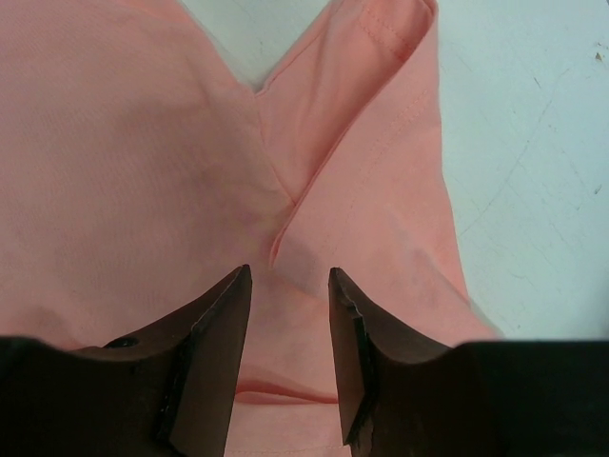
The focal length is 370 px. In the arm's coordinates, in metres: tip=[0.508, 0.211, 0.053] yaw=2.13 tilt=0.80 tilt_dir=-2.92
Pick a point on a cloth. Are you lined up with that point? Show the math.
Cloth: pixel (155, 175)
Going straight down, the gripper lands at: (271, 260)
Error right in the picture ~ -0.050 m
Error up in the picture ~ 0.039 m
Picture right, in the arm's axes = (cos(yaw), sin(yaw)) = (cos(2.13), sin(2.13)) = (-0.531, 0.848)
Picture up, in the arm's axes = (-sin(yaw), cos(yaw)) = (-0.848, -0.531)
Move = error right * picture right + error up * picture up = -0.050 * (-0.531, 0.848) + 0.039 * (-0.848, -0.531) = (-0.007, -0.063) m
New position = tip + move = (0.508, 0.211) + (-0.007, -0.063) = (0.501, 0.148) m
Distance to move = sqrt((-0.007)**2 + (-0.063)**2) = 0.063 m
Lined up (within 0.02 m)? 0.063 >= 0.02, so no
